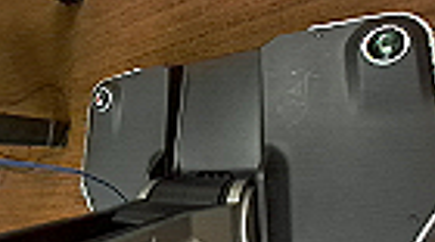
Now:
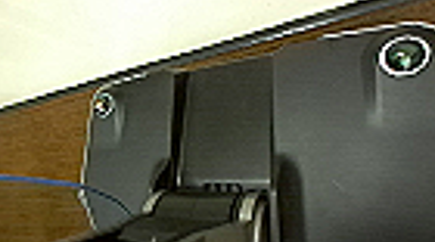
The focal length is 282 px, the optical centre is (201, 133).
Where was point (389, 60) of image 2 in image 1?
[371, 49]
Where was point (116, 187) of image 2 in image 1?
[114, 178]
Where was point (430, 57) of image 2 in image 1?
[409, 47]
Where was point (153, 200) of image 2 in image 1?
[149, 187]
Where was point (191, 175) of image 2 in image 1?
[185, 165]
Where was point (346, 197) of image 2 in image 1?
[330, 182]
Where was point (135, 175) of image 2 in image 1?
[132, 165]
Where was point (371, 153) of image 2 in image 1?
[354, 140]
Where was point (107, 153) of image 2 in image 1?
[105, 145]
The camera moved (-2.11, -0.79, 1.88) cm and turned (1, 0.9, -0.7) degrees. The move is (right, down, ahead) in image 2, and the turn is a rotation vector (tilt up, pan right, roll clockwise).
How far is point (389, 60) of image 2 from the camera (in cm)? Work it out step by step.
In image 1: (371, 49)
Lens distortion: small
Without the rotation = (371, 49) rotated by (-1, -0.9, 0.7) degrees = (365, 57)
Shift in x = 365 − 389 = -24 px
Pixels from centre = 365 − 201 = 164 px
Depth = (focal length × move right − pixels from centre × move ahead) ÷ shift = (282 × (-2.11) − 164 × 1.88) ÷ (-24) = (-595.02 − 308.32) ÷ (-24) = -903.34 ÷ (-24) = 37.6 cm
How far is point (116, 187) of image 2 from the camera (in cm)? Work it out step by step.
In image 1: (114, 178)
Lens distortion: small
Without the rotation = (114, 178) rotated by (-1, -0.9, 0.7) degrees = (108, 182)
Shift in x = 108 − 116 = -8 px, too small to triangulate
Estimated depth ≈ 57.1 cm
